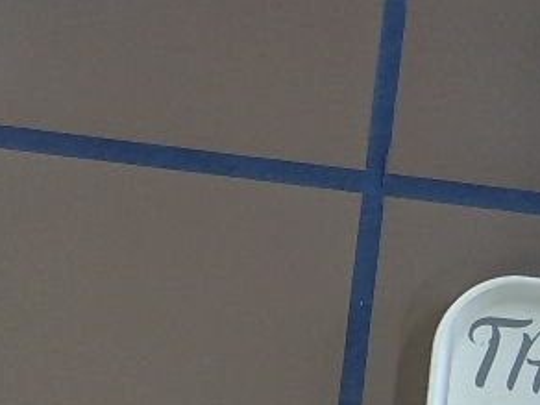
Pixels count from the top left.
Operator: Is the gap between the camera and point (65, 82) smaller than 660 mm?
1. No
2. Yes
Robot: 2.
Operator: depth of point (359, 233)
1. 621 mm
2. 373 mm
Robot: 2.
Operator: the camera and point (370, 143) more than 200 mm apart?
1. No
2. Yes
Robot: 2.
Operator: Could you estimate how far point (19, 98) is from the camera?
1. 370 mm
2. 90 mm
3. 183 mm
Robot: 1.
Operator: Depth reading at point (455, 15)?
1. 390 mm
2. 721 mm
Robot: 1.
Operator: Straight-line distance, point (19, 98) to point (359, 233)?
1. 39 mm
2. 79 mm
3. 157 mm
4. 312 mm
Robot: 3.
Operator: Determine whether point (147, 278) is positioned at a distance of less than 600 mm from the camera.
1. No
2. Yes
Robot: 2.
